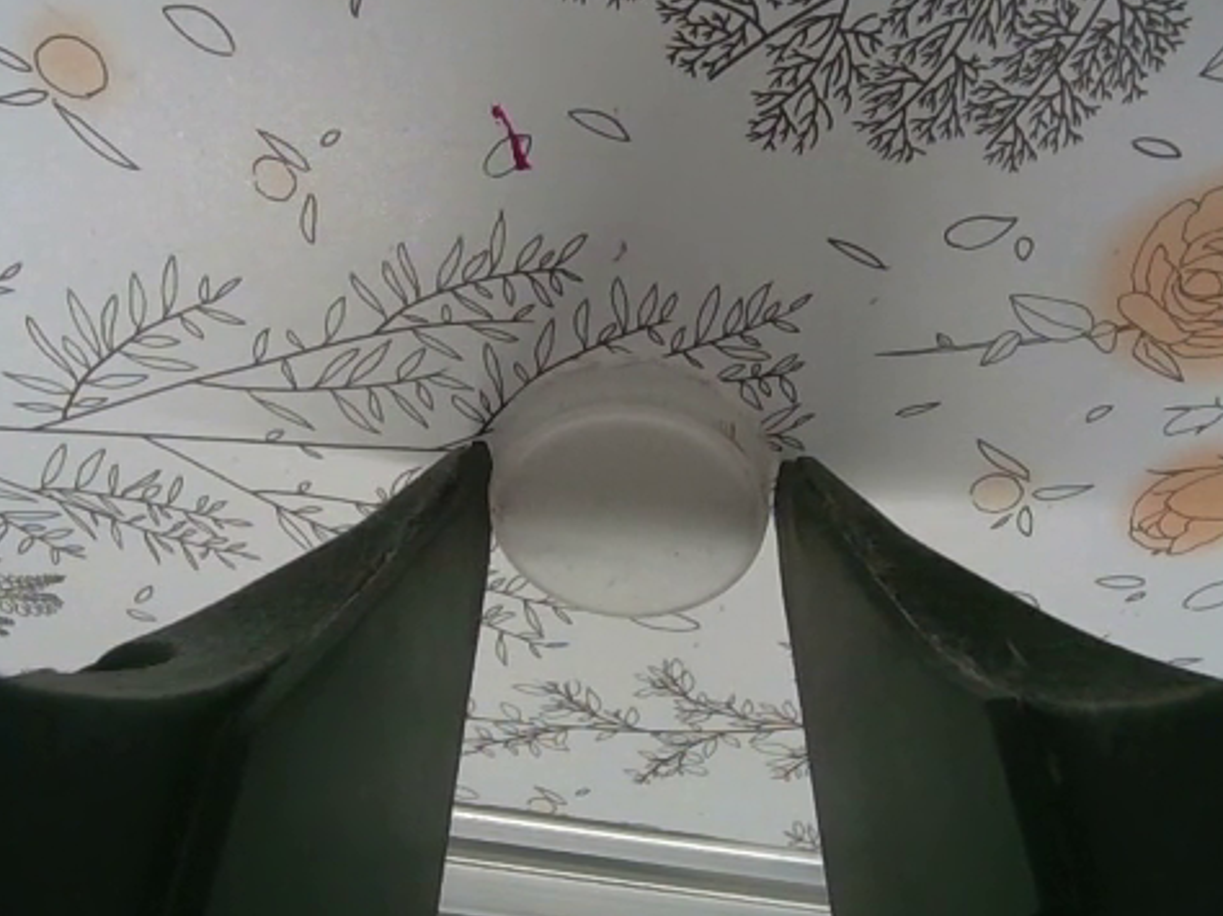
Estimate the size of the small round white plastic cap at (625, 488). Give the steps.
Actual size ~ 3.8 cm
Edge pixels: (491, 488), (770, 488)
Size in pixels = 770 - 491 = 279 px
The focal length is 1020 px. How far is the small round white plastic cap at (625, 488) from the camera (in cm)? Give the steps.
Distance from the camera = focal length * actual size / size in pixels = 1020 * 3.8 / 279 = 13.9 cm
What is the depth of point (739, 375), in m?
0.141
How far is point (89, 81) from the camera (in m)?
0.123
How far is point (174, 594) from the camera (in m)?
0.170
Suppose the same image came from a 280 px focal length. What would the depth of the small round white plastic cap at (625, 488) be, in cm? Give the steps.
Distance from the camera = focal length * actual size / size in pixels = 280 * 3.8 / 279 = 3.8 cm
